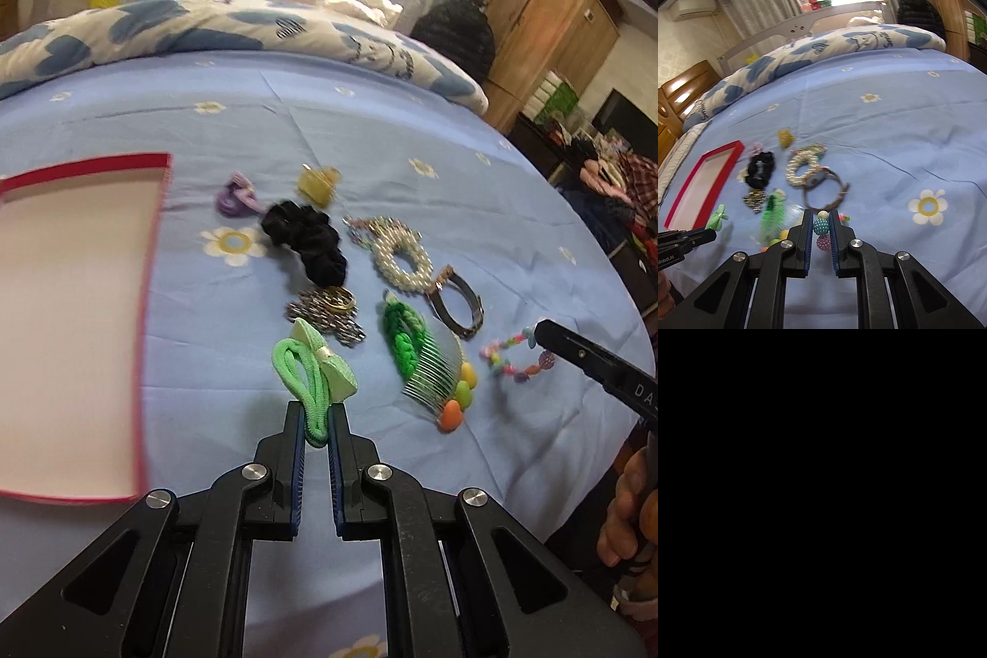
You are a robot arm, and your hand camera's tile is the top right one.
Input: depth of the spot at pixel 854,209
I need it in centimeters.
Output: 17.7cm
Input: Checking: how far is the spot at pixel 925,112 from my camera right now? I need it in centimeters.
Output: 25.9cm
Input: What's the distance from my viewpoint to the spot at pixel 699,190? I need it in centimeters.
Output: 33.0cm
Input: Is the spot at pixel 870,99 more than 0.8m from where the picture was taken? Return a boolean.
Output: False
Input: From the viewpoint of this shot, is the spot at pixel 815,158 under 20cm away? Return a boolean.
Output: False
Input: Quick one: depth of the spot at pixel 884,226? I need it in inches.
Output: 5.8in
